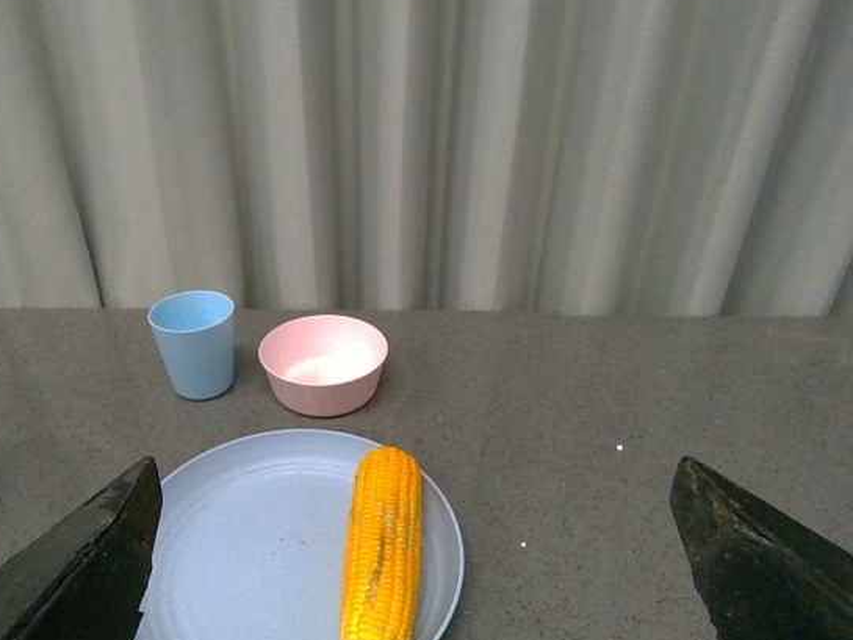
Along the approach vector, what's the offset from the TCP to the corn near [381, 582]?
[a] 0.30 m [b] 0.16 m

b

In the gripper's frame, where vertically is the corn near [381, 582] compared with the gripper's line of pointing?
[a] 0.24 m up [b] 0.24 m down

b

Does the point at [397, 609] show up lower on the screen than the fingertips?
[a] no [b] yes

b

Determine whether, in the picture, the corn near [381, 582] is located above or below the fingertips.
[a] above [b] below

b

